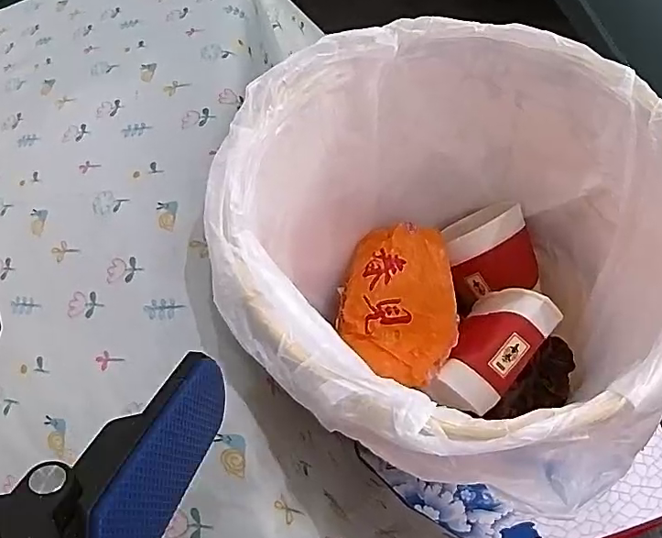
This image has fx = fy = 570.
Question: What's the z-distance of point (209, 38) from the camera?
(A) 264 millimetres
(B) 180 millimetres
(C) 388 millimetres
Answer: C

Question: the depth at point (234, 356)?
(A) 184 millimetres
(B) 91 millimetres
(C) 261 millimetres
(D) 129 millimetres
Answer: C

Question: Which of these is closer to the viewer: point (109, 301) or point (367, 177)?
(A) point (367, 177)
(B) point (109, 301)
Answer: B

Question: In this image, which is closer: point (16, 175) or point (257, 201)?
(A) point (257, 201)
(B) point (16, 175)
Answer: A

